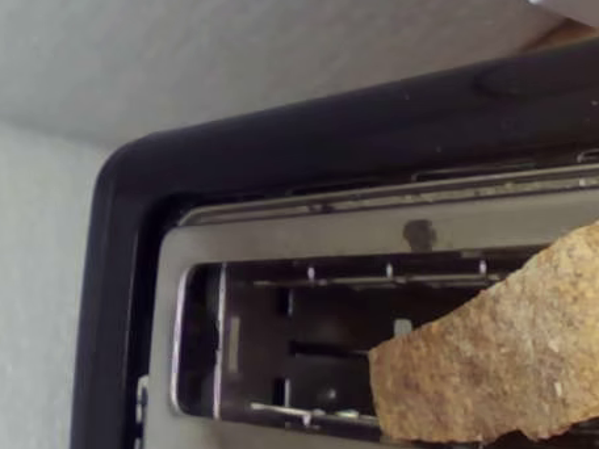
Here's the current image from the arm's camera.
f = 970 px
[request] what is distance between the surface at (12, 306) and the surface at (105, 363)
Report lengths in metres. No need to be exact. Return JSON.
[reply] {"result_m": 0.15}
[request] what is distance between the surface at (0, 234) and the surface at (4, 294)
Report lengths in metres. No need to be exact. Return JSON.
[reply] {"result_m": 0.04}
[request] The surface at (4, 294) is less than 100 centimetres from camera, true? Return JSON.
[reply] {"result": true}
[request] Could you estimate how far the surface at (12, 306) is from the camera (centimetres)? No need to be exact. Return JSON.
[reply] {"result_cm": 53}
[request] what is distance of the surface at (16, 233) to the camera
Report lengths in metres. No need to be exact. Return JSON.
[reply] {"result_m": 0.55}
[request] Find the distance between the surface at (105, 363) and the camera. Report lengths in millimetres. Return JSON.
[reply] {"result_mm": 404}
